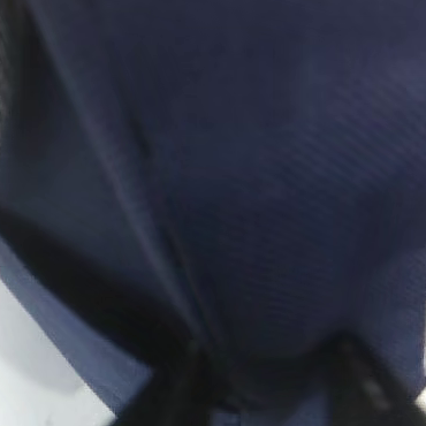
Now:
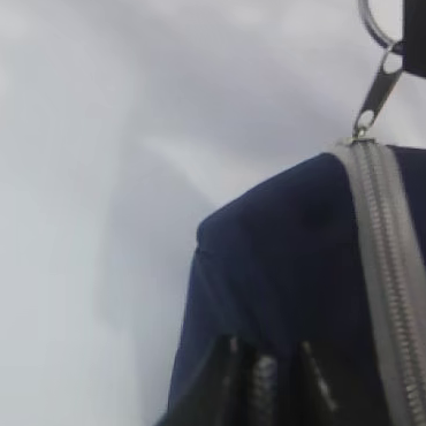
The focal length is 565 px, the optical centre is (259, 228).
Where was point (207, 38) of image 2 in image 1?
out of view
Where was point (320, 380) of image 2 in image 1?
on the gripper
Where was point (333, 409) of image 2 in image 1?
on the gripper
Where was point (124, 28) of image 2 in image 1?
out of view
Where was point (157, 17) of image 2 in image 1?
out of view
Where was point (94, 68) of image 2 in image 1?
out of view
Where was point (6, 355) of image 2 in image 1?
out of view
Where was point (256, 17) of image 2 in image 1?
out of view
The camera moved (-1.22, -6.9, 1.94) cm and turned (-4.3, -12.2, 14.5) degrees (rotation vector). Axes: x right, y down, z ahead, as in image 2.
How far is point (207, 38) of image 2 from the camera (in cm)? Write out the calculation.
Match in image 1: out of view, so can't triangulate
Depth ≈ 34.1 cm
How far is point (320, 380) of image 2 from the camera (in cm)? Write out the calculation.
Match in image 1: it moves with the camera, so can't triangulate
Depth ≈ 9.6 cm
